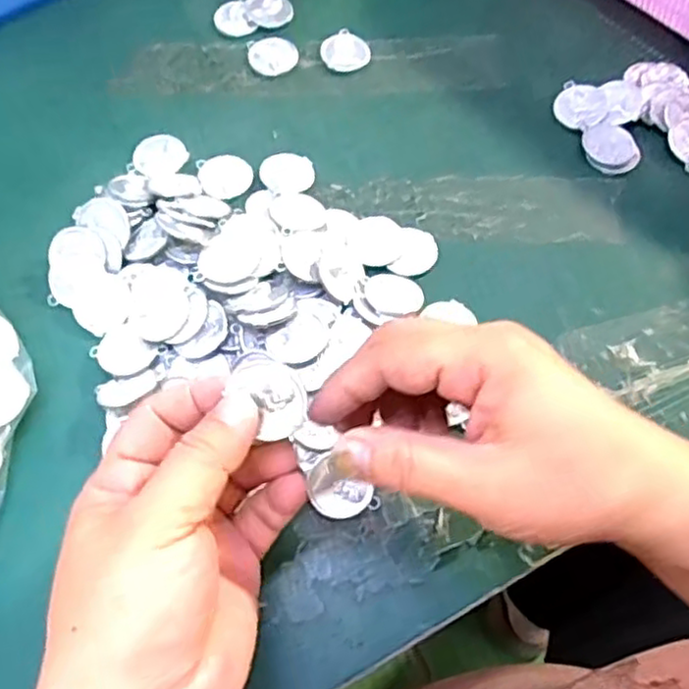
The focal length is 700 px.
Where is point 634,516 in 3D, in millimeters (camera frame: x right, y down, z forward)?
(90, 53, 216)

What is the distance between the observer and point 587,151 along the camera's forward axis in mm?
393

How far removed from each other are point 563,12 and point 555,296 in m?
0.21

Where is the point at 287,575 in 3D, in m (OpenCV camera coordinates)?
(-0.025, 0.099, 0.301)

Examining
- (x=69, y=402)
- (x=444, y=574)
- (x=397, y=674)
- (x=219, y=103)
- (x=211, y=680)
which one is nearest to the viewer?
(x=211, y=680)

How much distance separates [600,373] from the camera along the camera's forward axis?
343 millimetres

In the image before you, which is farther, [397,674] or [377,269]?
[397,674]

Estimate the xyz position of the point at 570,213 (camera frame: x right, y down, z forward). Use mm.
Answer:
(123, -71, 379)

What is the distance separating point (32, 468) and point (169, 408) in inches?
4.46

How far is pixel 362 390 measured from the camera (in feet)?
0.80

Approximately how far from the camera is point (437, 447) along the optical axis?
0.744 ft

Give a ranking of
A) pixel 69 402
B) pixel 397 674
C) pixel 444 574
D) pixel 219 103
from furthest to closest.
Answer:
pixel 397 674 → pixel 219 103 → pixel 69 402 → pixel 444 574

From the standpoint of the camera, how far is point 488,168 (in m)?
0.39

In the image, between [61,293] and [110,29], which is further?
[110,29]

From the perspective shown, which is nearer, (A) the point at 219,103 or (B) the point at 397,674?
(A) the point at 219,103

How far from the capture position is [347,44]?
16.90 inches

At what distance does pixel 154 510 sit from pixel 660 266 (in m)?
0.29

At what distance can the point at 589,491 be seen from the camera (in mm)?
213

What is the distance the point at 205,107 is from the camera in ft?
1.36

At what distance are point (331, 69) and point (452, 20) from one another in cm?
9.2

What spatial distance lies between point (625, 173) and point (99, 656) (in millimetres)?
348

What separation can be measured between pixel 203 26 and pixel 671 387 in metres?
0.35

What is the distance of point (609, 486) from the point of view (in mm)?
214
